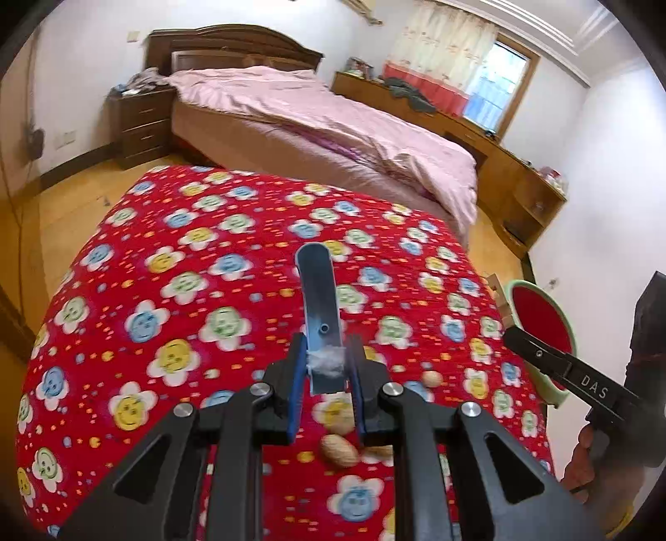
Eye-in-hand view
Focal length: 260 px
the surface at (175, 127) depth value: 1.25 m.
the surface at (256, 68) distance from viewpoint: 1.57 m.
the surface at (379, 73) depth: 2.75 m.
deeper object, the surface at (488, 155) vs the surface at (286, 71): The surface at (488, 155).
estimated depth of the surface at (474, 78): 2.12 m.
viewer distance to the surface at (167, 340): 0.17 m.
line length the surface at (167, 340) to the surface at (474, 78): 3.75 m.
